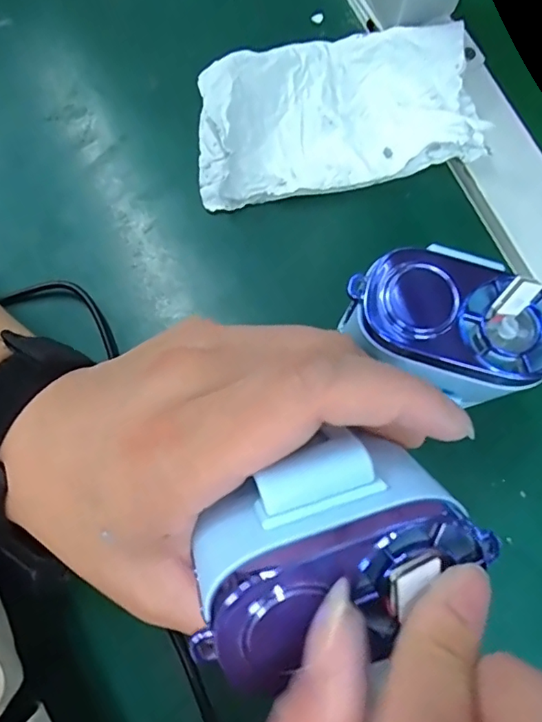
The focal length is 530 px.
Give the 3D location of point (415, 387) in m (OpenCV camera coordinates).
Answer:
(0.034, 0.006, 0.126)

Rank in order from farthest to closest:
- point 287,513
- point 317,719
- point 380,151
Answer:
point 380,151 → point 287,513 → point 317,719

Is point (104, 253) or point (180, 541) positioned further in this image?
point (104, 253)

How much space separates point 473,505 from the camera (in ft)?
0.783

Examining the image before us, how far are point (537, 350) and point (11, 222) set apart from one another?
24.1cm

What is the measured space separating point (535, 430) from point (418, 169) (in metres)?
0.139

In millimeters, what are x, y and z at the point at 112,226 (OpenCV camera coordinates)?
(-78, -66, 262)

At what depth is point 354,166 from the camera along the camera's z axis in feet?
0.863

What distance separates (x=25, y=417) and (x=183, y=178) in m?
0.155

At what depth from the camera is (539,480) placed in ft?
0.795

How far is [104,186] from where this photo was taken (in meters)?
0.267

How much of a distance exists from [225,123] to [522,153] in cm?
14.9

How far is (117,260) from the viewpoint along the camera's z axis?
0.261 meters

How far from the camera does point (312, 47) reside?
0.276m

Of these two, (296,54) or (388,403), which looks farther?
(296,54)

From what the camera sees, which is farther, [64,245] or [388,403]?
[64,245]

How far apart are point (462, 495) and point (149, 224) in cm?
19.6

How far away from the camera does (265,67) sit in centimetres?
26.1

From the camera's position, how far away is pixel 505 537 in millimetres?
237

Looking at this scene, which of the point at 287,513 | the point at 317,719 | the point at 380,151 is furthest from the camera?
the point at 380,151

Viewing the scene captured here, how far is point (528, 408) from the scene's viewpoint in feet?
0.802

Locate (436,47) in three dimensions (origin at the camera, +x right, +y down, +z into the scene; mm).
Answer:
(81, -154, 262)

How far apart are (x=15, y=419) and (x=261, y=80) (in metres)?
0.198
